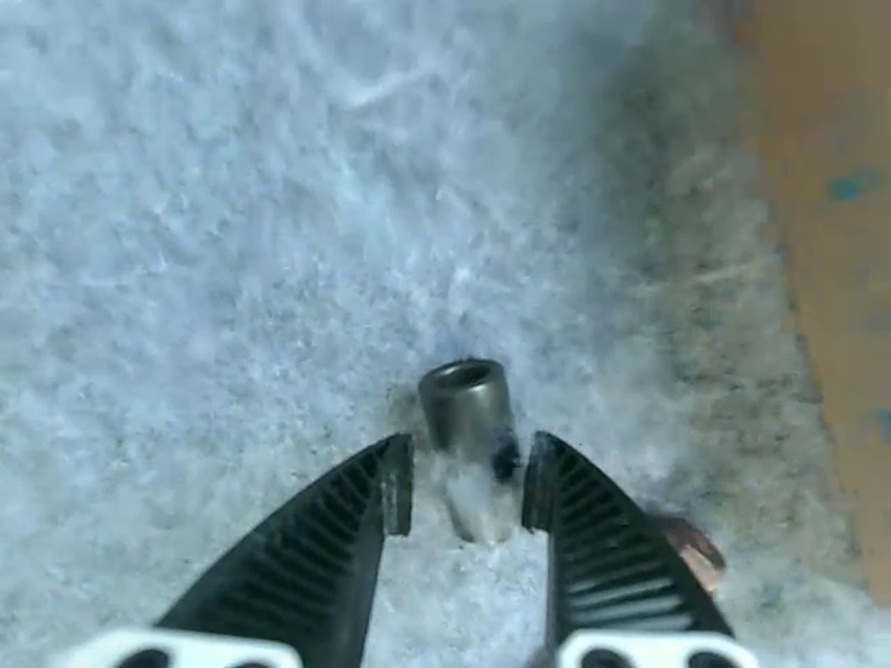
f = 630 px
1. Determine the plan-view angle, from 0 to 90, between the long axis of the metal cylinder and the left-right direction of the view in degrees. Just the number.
77
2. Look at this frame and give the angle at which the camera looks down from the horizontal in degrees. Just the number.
75
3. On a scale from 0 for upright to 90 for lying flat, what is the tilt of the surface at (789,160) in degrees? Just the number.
1
